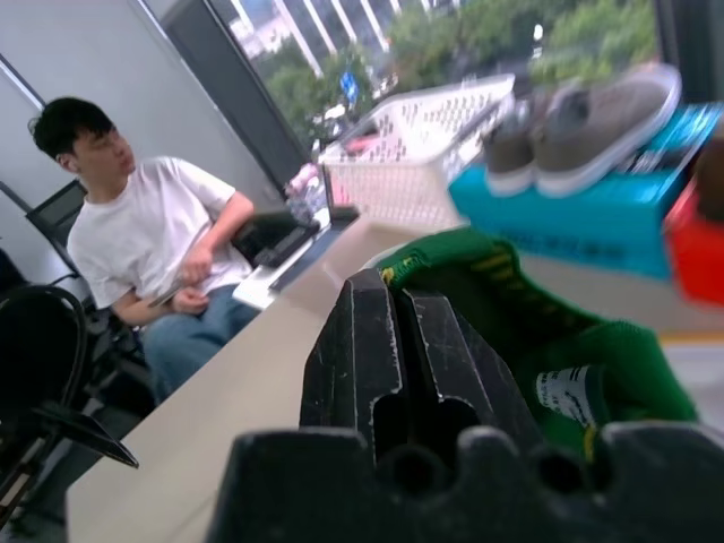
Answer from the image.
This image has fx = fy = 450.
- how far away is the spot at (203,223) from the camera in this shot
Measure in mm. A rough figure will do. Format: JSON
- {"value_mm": 1782}
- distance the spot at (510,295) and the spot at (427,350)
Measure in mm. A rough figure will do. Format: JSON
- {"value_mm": 53}
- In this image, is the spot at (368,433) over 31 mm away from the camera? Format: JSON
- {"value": true}
